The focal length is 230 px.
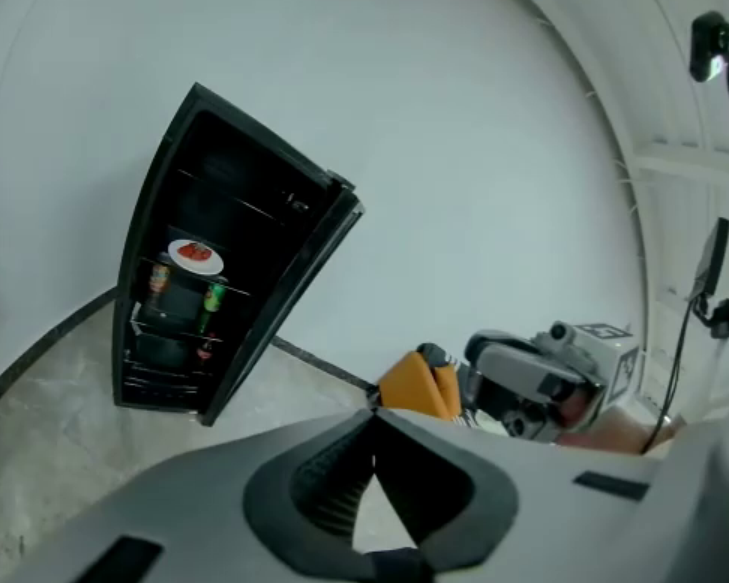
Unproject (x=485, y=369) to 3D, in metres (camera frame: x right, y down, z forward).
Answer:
(0.091, 0.059, 0.152)

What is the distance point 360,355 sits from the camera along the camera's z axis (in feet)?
4.984

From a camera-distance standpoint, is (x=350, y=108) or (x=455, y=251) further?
(x=455, y=251)

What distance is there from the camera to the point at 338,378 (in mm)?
1584

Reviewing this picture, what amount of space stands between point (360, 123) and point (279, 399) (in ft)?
4.907

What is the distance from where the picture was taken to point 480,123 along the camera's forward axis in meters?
0.992

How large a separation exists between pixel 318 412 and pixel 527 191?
186.4cm

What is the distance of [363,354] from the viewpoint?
4.970 feet

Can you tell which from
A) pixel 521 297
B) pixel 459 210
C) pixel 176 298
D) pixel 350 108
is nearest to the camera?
pixel 176 298

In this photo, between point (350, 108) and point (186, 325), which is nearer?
point (186, 325)

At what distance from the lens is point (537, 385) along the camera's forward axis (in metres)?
0.139

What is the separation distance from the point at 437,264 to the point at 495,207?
1.640 ft

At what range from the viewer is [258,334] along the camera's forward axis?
61.5 cm

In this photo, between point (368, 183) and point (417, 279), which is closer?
point (368, 183)

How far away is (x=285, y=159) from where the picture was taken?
42.4cm

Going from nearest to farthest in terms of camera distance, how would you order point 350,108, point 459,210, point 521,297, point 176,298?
point 176,298 → point 350,108 → point 459,210 → point 521,297

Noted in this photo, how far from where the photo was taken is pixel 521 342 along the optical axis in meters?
0.193

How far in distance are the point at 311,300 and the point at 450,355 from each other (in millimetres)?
1056

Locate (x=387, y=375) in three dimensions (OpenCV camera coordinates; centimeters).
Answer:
(16.8, 61.9, 159.2)

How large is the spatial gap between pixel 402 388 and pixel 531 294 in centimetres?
117.7

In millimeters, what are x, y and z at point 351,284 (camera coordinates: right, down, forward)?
(-74, -44, 1308)

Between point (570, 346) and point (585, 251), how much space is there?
6.445 ft

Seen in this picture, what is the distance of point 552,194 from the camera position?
1.162m
